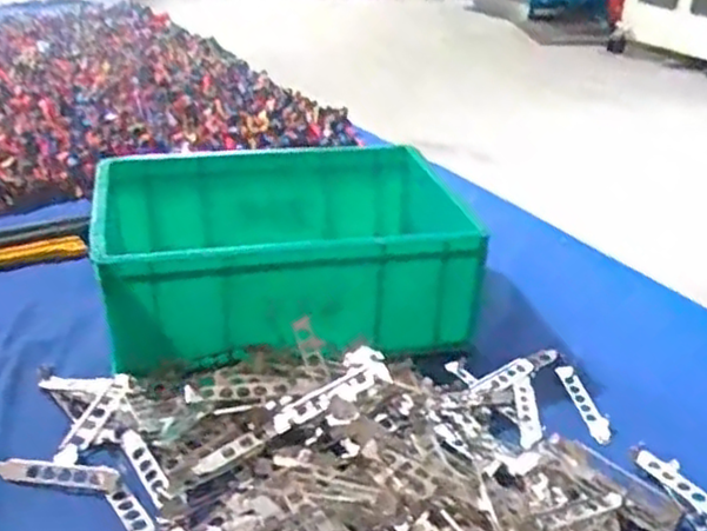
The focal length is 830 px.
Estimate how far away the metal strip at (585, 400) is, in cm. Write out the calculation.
Endpoints: (564, 364), (608, 443)
Physical size ~ 9.2 cm
Size in the image = sqrt((608 - 564)**2 + (443 - 364)**2) = 90 px
Depth = focal length * physical size / size in the image = 830 * 9.2 / 90 = 84.8 cm
